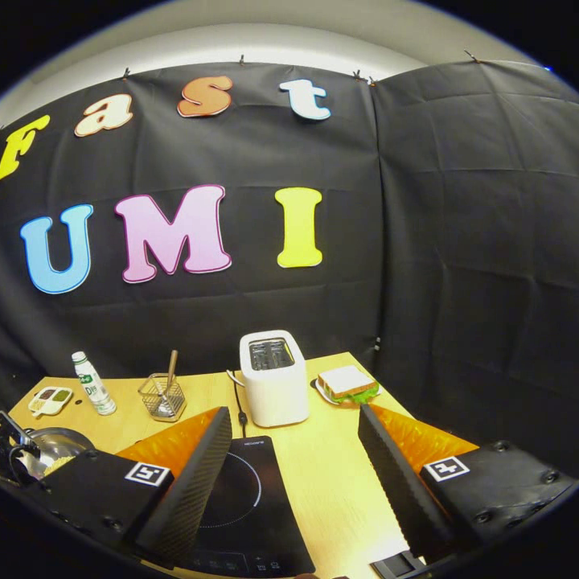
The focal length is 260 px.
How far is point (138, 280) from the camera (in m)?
0.735
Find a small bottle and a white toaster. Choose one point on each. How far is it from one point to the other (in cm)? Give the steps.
Small bottle: pixel (92, 383), depth: about 46.3 cm
White toaster: pixel (274, 371), depth: about 46.3 cm
Gap in the image plane: about 47.4 cm
Depth gap = 46.3 - 46.3 = 0.0 cm
Straight-line distance = sqrt(gap in the image plane^2 + depth gap^2) = sqrt(47.4^2 + 0.0^2) = 47.4 cm
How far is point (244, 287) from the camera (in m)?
0.863
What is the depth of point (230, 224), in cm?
80.4
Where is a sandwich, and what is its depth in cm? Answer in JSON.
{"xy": [345, 383], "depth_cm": 56.2}
